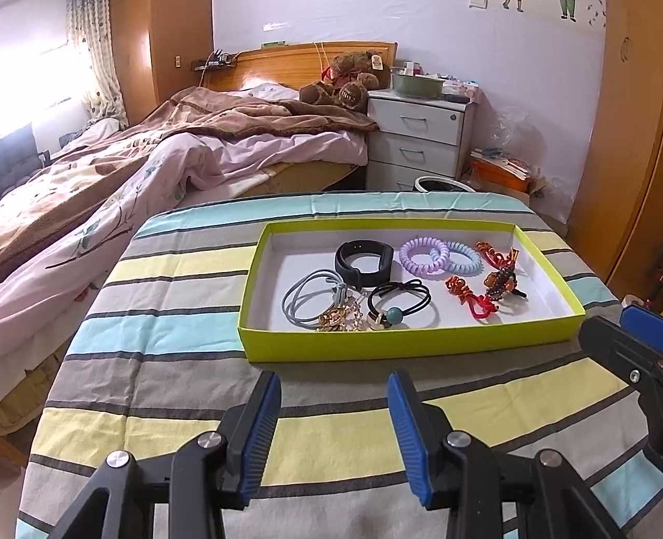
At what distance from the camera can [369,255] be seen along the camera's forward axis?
1.058 ft

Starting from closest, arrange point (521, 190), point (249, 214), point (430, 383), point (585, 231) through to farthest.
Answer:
point (430, 383) < point (249, 214) < point (585, 231) < point (521, 190)

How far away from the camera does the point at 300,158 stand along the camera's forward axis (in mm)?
974

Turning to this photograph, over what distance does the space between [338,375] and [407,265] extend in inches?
5.35

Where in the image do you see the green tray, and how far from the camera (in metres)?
(392, 343), 0.205 metres

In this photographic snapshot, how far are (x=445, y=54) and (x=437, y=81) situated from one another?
0.47m

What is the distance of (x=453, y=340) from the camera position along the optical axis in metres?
0.21

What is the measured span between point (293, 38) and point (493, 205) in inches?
74.77

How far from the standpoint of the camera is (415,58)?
1.36 meters

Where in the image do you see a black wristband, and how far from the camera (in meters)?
(364, 257), 0.319 meters

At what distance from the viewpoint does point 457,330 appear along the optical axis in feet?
0.66

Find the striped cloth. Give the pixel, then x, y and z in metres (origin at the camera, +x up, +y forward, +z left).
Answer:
(184, 385), at (-0.080, 0.198, 0.105)

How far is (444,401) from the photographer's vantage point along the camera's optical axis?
7.47 inches

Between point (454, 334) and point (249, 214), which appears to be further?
point (249, 214)

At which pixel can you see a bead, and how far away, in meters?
(394, 317), 0.234 meters

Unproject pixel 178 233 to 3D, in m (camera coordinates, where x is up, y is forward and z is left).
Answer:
(0.049, 0.374, 0.196)

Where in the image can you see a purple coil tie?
(422,256)

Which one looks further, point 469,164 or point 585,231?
point 469,164

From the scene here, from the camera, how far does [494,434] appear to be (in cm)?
16.6

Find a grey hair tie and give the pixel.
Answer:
[309,297]

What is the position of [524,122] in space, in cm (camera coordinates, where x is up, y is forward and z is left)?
(74.7, 123.7, -93.6)

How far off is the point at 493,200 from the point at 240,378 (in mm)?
432

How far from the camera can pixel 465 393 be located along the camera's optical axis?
0.634 feet
